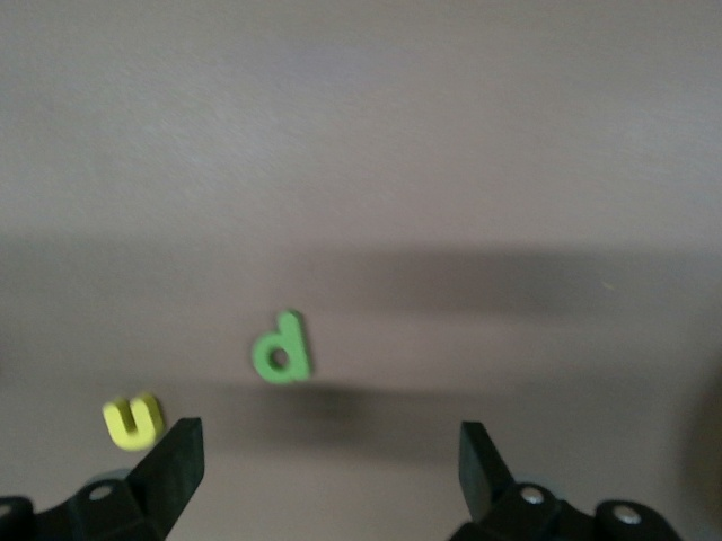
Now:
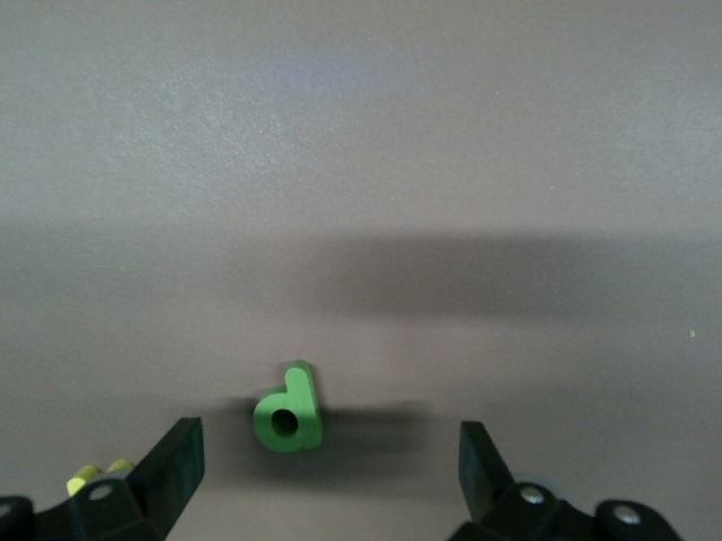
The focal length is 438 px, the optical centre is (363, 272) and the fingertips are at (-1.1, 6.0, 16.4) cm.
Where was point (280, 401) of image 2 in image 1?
[273, 340]
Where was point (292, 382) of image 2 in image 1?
[284, 324]
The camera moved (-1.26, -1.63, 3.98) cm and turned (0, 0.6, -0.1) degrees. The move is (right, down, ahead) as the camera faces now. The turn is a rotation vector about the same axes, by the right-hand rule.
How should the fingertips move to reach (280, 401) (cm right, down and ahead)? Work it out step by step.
In image 1: (273, 340)
Lens distortion: small
Without the rotation = (273, 340) rotated by (0, -0.6, 0.1) degrees = (268, 340)
Shift in y = 340 - 401 = -61 px
Pixels from centre = 340 - 272 = 68 px
Depth = (focal length · move down - pixels from centre · move ahead) / shift = (438 · (-1.63) - 68 · 3.98) / (-61) = (-713.94 - 270.64) / (-61) = -984.58 / (-61) = 16.1 cm
Right of the camera = (x - centre x) · depth / focal length = (280 - 363) · 16.1 / 438 = -3.1 cm
Down from the camera = (y - centre y) · depth / focal length = (401 - 272) · 16.1 / 438 = 4.7 cm
Offset = (right, down, depth) - fingertips = (-3.1, 4.7, 16.1) - (-1.1, 6.0, 16.4) = (-2.0, -1.3, -0.3) cm
Would closing now pinch that exact spot? maybe
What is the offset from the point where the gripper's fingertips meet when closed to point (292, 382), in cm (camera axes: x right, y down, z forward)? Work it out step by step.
In image 1: (284, 324)
Lens distortion: small
Without the rotation = (284, 324) rotated by (0, -0.6, 0.1) degrees = (279, 324)
Shift in y = 324 - 382 = -58 px
Pixels from centre = 324 - 272 = 52 px
Depth = (focal length · move down - pixels from centre · move ahead) / shift = (438 · (-1.63) - 52 · 3.98) / (-58) = (-713.94 - 206.96) / (-58) = -920.9 / (-58) = 15.9 cm
Right of the camera = (x - centre x) · depth / focal length = (292 - 363) · 15.9 / 438 = -2.6 cm
Down from the camera = (y - centre y) · depth / focal length = (382 - 272) · 15.9 / 438 = 4.0 cm
Offset = (right, down, depth) - fingertips = (-2.6, 4.0, 15.9) - (-1.1, 6.0, 16.4) = (-1.5, -2.0, -0.5) cm
Would closing now pinch that exact spot? no
